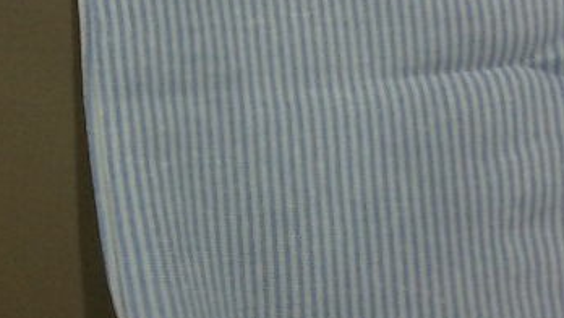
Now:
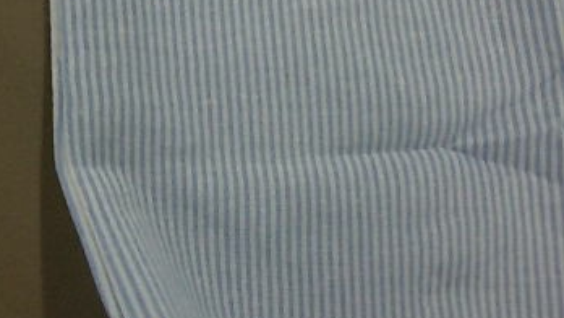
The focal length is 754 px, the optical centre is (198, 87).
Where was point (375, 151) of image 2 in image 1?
[444, 71]
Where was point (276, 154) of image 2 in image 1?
[333, 79]
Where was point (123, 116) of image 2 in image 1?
[159, 41]
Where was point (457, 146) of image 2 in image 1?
[536, 63]
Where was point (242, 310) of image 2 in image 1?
[302, 253]
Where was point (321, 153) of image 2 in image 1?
[383, 75]
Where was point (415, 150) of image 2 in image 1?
[489, 68]
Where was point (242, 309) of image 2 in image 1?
[302, 251]
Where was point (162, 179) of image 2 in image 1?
[206, 110]
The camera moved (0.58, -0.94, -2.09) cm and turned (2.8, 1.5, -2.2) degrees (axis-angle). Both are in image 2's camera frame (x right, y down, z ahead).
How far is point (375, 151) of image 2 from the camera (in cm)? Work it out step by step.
In image 1: (444, 71)
Lens distortion: small
With the camera's turn undone = (444, 71) rotated by (-2.8, -1.5, 2.2) degrees = (422, 117)
Shift in x = 422 - 375 = 47 px
Pixels from centre = 422 - 198 = 224 px
Depth = (focal length * move right - pixels from centre * move ahead) / shift = (754 * 0.58 - 224 * (-2.09)) / 47 = (437.32 - (-468.16)) / 47 = 905.48 / 47 = 19.3 cm
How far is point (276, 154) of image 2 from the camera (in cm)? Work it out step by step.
In image 1: (333, 79)
Lens distortion: small
With the camera's turn undone = (333, 79) rotated by (-2.8, -1.5, 2.2) degrees = (312, 121)
Shift in x = 312 - 276 = 36 px
Pixels from centre = 312 - 198 = 114 px
Depth = (focal length * move right - pixels from centre * move ahead) / shift = (754 * 0.58 - 114 * (-2.09)) / 36 = (437.32 - (-238.26)) / 36 = 675.58 / 36 = 18.8 cm
